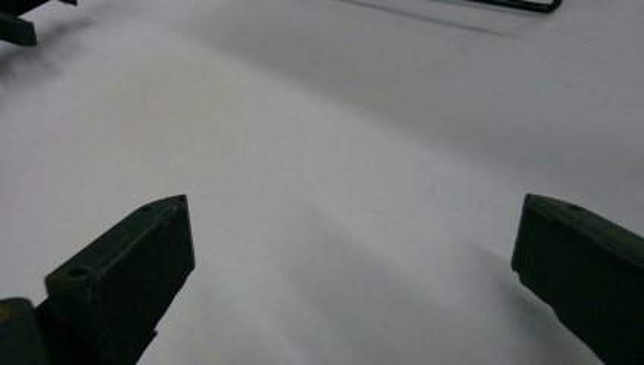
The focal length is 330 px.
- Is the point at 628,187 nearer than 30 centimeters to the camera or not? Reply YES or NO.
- YES
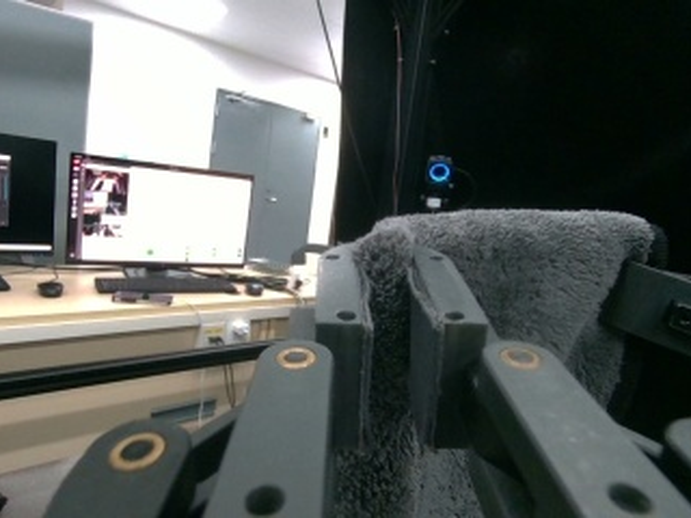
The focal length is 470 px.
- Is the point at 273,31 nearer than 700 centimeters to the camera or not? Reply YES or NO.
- YES
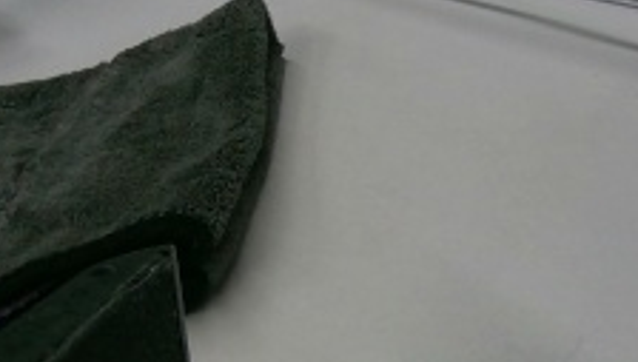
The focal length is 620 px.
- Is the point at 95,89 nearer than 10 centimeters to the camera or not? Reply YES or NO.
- NO
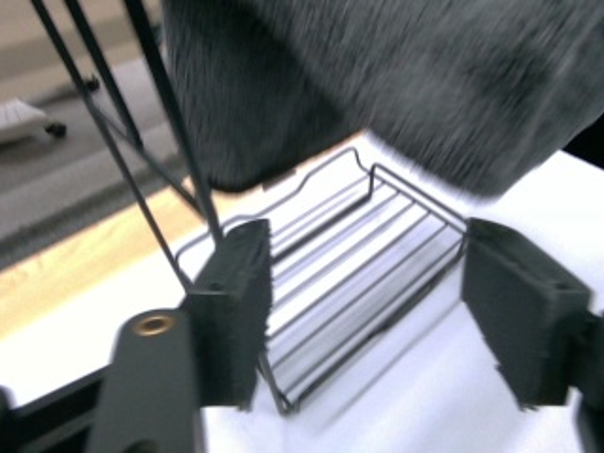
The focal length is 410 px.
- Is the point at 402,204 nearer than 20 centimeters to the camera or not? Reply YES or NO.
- NO
